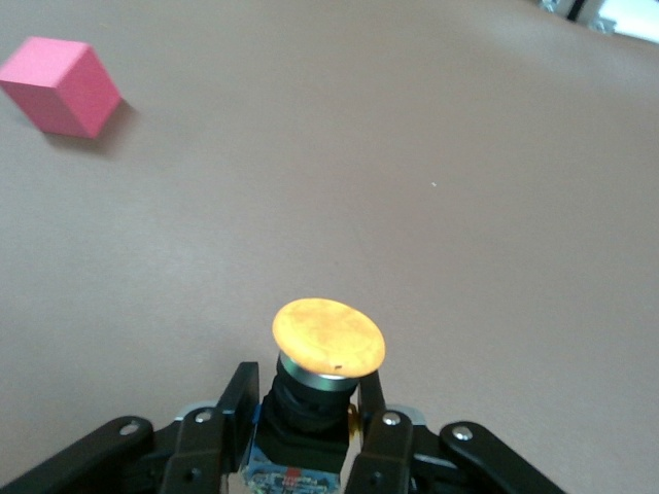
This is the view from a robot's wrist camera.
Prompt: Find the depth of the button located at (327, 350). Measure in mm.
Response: 120 millimetres

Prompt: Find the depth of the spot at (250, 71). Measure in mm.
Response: 412 millimetres

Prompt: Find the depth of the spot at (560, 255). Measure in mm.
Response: 297 millimetres

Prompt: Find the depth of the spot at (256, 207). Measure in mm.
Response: 329 millimetres

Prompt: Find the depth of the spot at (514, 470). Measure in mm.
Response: 94 millimetres

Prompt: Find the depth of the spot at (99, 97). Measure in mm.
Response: 369 millimetres

